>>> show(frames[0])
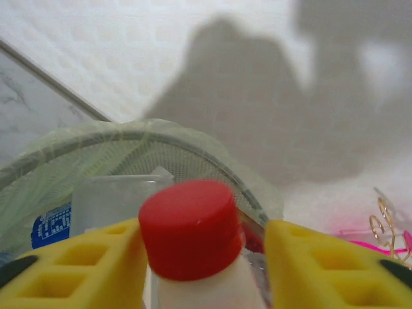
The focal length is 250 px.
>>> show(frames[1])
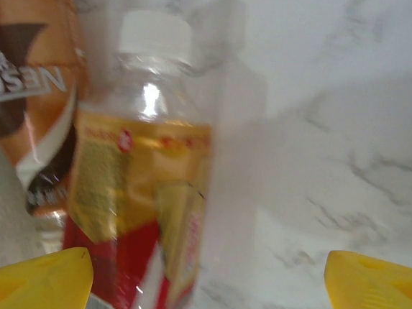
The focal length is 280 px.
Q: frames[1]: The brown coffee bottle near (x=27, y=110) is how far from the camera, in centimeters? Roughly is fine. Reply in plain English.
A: By my estimate, the brown coffee bottle near (x=27, y=110) is 13 centimeters from the camera.
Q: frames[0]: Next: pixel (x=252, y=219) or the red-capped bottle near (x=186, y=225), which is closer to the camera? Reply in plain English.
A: Of pixel (x=252, y=219) and the red-capped bottle near (x=186, y=225), the lower depth value goes to the red-capped bottle near (x=186, y=225).
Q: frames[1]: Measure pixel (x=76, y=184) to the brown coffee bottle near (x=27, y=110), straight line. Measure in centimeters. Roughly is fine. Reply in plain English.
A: The actual distance between pixel (x=76, y=184) and the brown coffee bottle near (x=27, y=110) is close to 5 centimeters.
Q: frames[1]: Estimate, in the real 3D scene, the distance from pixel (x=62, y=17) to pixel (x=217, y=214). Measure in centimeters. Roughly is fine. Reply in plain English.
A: In the real scene, pixel (x=62, y=17) and pixel (x=217, y=214) are separated by 13 centimeters, point to point.
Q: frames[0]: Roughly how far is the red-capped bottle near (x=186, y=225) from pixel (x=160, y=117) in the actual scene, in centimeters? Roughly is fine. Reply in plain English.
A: The distance from the red-capped bottle near (x=186, y=225) to pixel (x=160, y=117) is 41 centimeters.
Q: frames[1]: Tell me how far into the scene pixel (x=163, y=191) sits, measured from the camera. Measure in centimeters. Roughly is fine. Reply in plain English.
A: Seen from the camera, pixel (x=163, y=191) lies at a depth of 10 centimeters.
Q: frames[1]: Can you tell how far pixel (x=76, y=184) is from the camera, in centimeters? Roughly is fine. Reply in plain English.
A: The camera is separated from pixel (x=76, y=184) by 11 centimeters.
